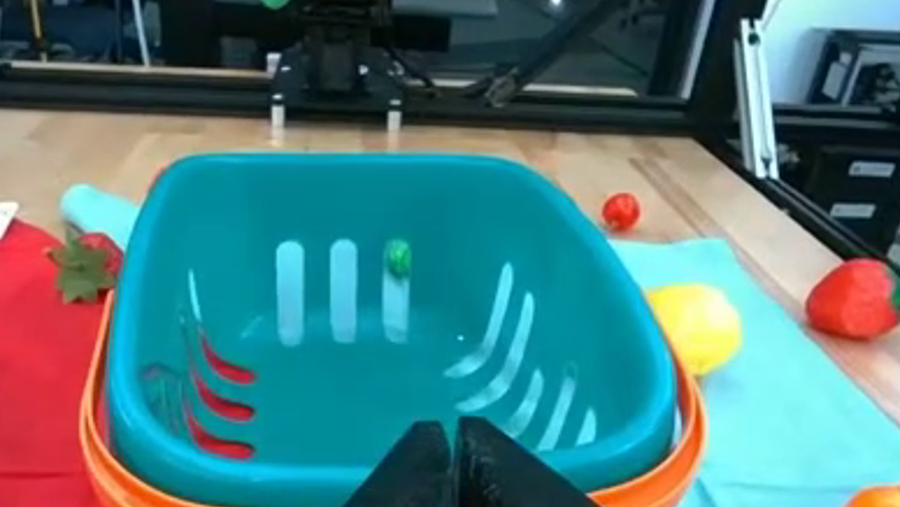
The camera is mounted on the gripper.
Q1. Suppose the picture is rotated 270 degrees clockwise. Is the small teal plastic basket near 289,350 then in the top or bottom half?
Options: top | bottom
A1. bottom

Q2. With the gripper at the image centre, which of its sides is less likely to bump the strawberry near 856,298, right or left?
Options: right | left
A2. left

